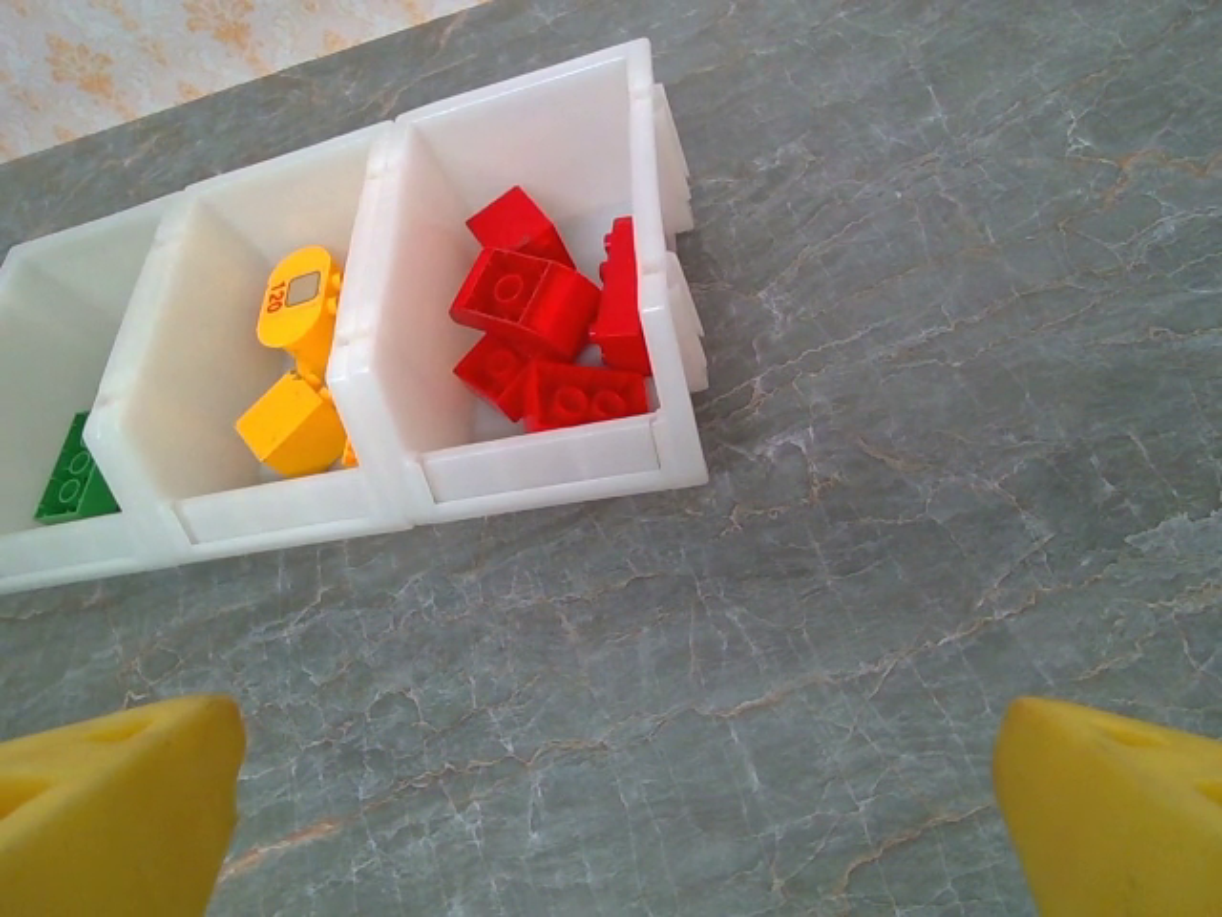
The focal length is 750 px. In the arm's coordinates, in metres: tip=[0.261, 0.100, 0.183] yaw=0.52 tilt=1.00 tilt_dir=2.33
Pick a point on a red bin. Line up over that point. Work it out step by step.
Red bin: at (545, 469)
Going straight down, the gripper lands at: (806, 808)
Gap right in the image ≈ -0.077 m
Gap up in the image ≈ 0.113 m
Image right, in the arm's axes = (cos(yaw), sin(yaw)) = (cos(0.52), sin(0.52)) = (0.868, 0.497)
Image up, in the arm's axes = (-sin(yaw), cos(yaw)) = (-0.497, 0.868)
Move = gap right × image right + gap up × image up = -0.077 × (0.868, 0.497) + 0.113 × (-0.497, 0.868) = (-0.123, 0.060) m
New position = tip + move = (0.261, 0.100) + (-0.123, 0.060) = (0.138, 0.160) m
Length of the move = √((-0.123)² + 0.060²) = 0.137 m
Lined up already (within 0.02 m)? 0.137 ≥ 0.02, so no
